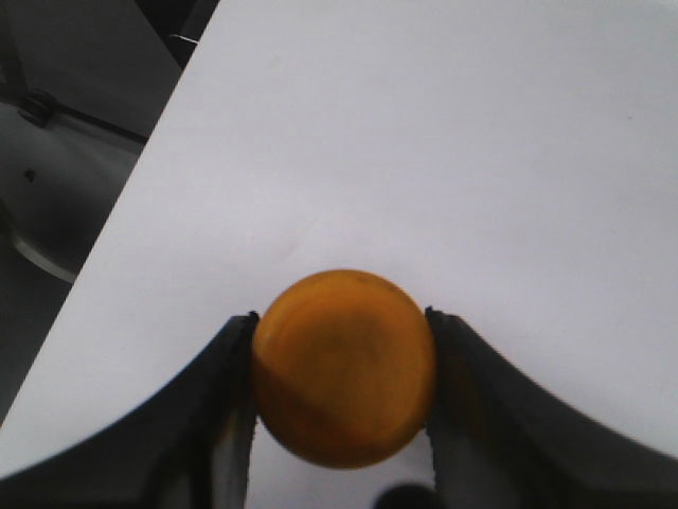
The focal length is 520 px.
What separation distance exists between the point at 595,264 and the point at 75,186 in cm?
104.5

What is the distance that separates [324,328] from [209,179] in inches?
4.38

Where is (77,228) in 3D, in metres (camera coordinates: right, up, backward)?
(-0.502, 0.005, -1.002)

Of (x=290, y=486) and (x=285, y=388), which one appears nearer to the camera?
(x=285, y=388)

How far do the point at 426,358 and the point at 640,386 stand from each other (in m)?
0.10

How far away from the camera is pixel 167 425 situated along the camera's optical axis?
0.07m

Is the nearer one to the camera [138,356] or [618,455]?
[618,455]

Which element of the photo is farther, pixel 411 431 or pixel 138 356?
pixel 138 356

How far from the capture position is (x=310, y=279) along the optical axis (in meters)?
0.11

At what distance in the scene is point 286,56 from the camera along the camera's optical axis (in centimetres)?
20.7

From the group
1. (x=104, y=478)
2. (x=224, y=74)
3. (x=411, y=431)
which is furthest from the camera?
(x=224, y=74)

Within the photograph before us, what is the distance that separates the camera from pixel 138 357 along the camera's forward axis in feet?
0.60

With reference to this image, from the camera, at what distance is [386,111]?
0.20 m

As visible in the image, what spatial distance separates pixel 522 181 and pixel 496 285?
0.129 feet

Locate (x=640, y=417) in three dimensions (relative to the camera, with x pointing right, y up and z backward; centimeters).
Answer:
(9.5, -5.9, -16.5)

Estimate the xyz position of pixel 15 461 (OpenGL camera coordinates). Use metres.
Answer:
(-0.110, -0.078, -0.177)

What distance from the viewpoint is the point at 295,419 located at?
0.329 ft

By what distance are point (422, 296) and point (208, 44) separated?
0.13 metres

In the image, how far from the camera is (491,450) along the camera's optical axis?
0.275 ft

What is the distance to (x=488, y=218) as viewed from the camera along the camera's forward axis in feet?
0.61

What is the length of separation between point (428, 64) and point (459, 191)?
5.3cm

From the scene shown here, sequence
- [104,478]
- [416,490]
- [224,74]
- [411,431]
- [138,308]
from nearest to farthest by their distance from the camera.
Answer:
[104,478]
[411,431]
[416,490]
[138,308]
[224,74]

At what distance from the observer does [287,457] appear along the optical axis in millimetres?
171
